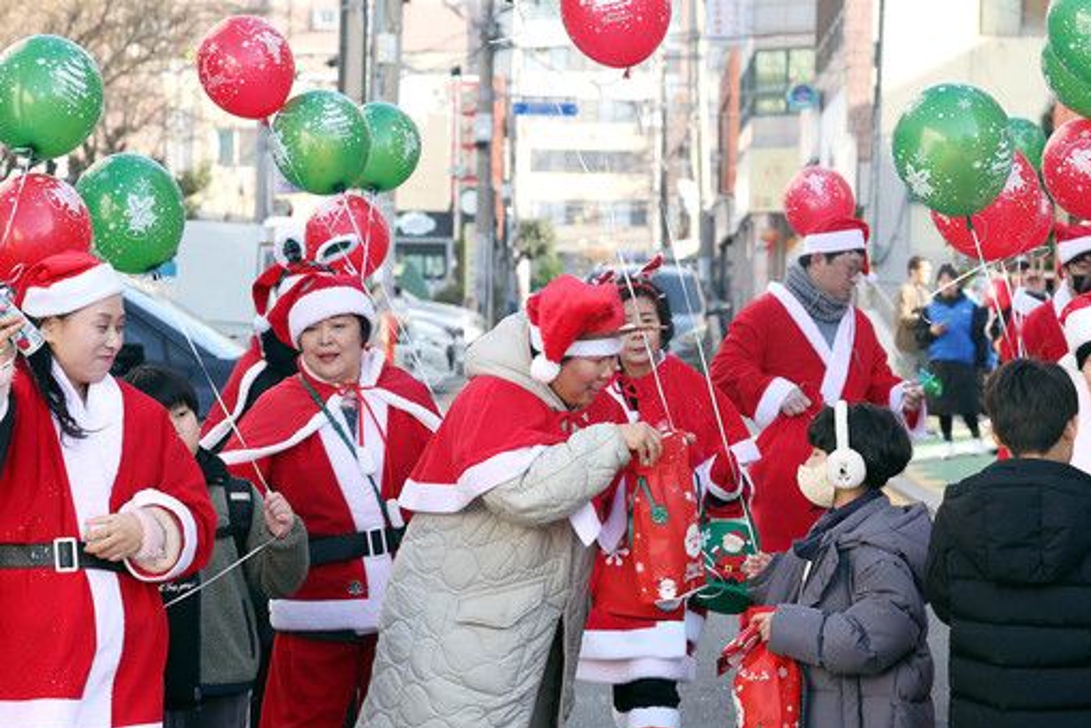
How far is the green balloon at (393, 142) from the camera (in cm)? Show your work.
Edges: (385, 102), (385, 192)
Actual size ≈ 39.5 cm
Size in the image = 192 - 102 = 90 px
Focal length ≈ 2280 px
Distance from the camera = focal length * actual size / size in the image = 2280 * 39.5 / 90 = 1000.7 cm
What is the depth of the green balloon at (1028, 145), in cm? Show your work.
Edges: (1009, 118), (1042, 158)
Actual size ≈ 23.3 cm
Size in the image = sqrt((1042 - 1009)^2 + (158 - 118)^2) = 52 px
Distance from the camera = focal length * actual size / size in the image = 2280 * 23.3 / 52 = 1021.6 cm
